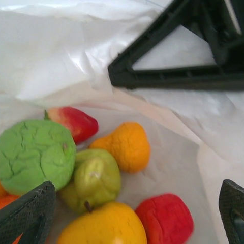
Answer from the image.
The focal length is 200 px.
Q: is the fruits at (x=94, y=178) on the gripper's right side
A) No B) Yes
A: A
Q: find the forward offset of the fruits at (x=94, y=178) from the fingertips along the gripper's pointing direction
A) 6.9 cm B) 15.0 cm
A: A
